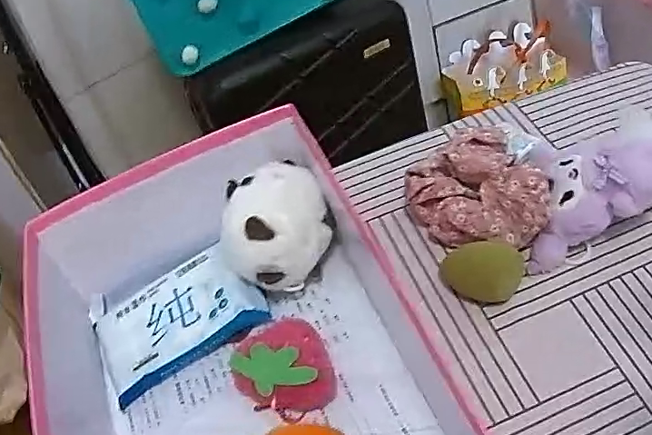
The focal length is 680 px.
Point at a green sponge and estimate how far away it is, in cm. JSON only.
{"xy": [483, 272], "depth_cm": 43.2}
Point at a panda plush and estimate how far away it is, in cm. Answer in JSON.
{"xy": [274, 222], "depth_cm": 41.1}
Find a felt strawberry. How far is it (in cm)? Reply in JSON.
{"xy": [283, 368], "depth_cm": 39.2}
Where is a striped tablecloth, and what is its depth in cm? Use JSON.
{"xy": [651, 354], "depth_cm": 41.1}
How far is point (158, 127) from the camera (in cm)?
113.2
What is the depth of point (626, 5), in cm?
119.3
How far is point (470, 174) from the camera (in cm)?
46.0
